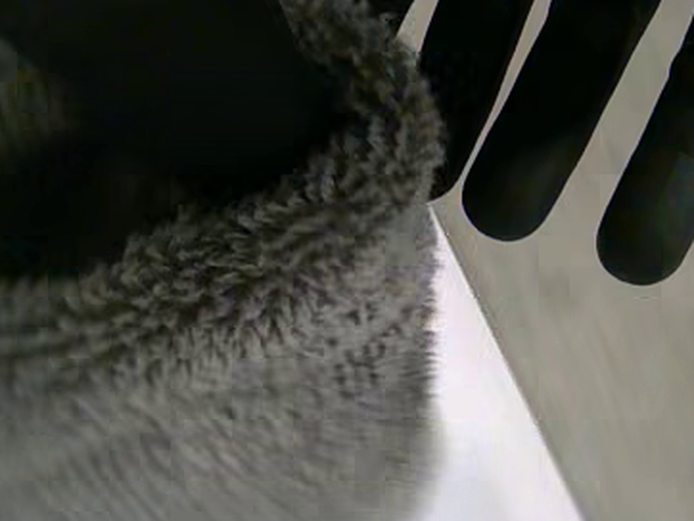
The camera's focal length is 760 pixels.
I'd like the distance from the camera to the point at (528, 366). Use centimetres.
Roughly 67.0 cm.
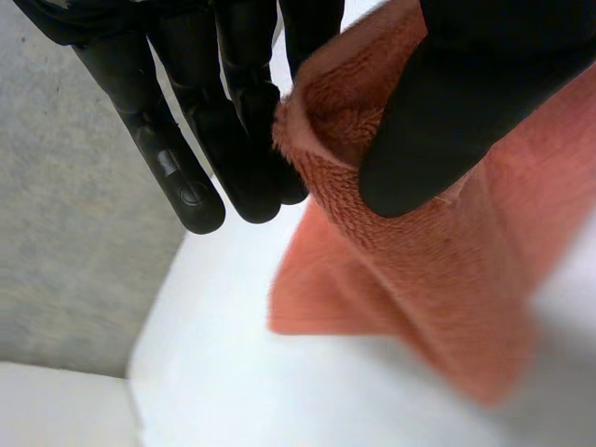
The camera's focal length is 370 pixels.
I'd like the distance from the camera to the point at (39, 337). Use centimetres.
Roughly 55.8 cm.
